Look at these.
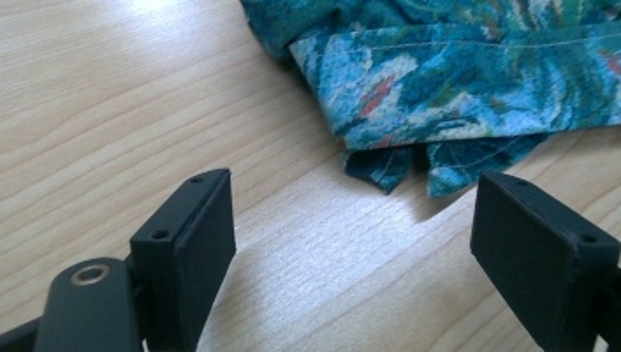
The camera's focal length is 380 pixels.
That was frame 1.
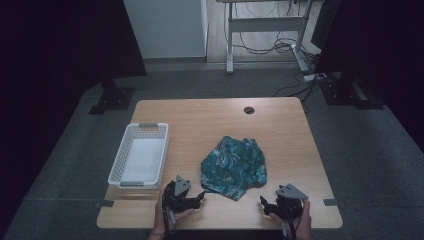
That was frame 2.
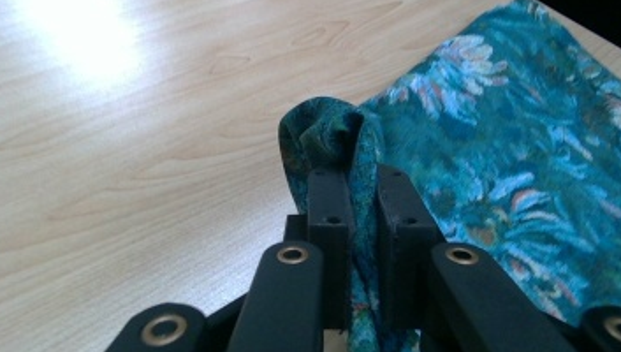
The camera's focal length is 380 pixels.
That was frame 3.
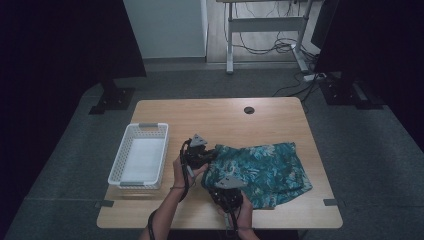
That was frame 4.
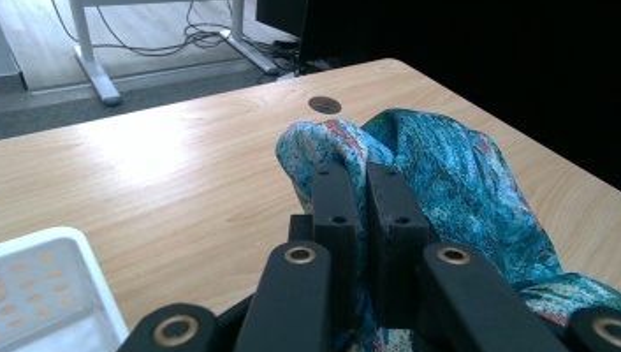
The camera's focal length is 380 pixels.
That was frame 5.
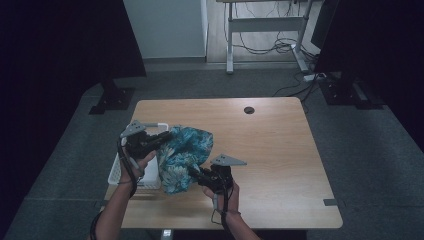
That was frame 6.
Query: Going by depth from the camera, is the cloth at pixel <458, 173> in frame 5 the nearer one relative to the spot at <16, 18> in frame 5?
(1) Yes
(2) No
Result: 1
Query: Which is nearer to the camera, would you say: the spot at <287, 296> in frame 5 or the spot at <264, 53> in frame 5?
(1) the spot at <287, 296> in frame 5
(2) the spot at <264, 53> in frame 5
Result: 1
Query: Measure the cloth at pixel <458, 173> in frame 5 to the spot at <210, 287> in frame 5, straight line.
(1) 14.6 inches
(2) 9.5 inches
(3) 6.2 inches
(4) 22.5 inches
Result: 2
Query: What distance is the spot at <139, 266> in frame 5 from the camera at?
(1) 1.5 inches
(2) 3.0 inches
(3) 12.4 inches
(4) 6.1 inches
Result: 3
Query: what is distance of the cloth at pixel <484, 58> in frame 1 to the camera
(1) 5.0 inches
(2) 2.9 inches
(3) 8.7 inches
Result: 1
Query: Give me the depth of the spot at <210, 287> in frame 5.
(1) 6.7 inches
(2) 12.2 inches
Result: 2
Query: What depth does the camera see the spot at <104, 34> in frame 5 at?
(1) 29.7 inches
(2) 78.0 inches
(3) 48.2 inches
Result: 2
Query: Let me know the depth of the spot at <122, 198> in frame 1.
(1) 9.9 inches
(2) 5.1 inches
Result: 2
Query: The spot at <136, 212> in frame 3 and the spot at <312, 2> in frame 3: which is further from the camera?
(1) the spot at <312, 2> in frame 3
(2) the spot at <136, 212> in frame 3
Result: 1
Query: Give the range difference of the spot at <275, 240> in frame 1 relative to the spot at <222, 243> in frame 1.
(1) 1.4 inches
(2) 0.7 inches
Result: 1
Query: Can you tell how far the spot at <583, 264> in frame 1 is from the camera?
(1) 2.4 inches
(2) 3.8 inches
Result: 1
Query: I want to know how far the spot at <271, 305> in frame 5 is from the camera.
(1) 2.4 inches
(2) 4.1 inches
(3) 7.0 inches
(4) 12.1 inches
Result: 1
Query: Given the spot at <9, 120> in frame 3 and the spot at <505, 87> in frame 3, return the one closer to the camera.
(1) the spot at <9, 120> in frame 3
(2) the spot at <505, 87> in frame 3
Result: 1
